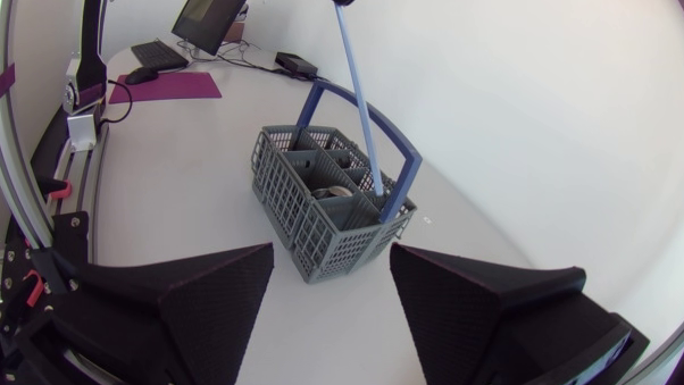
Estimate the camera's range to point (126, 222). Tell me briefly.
Depth: 27.4 cm.

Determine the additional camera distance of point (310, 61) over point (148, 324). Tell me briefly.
118.8 cm, approximately.

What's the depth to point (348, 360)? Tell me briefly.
Approximately 26.6 cm.

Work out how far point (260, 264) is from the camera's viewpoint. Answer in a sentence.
The depth is 9.4 cm.

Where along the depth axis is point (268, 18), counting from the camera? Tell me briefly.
Close to 151.5 cm.

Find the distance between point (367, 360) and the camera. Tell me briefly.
Depth: 27.3 cm.

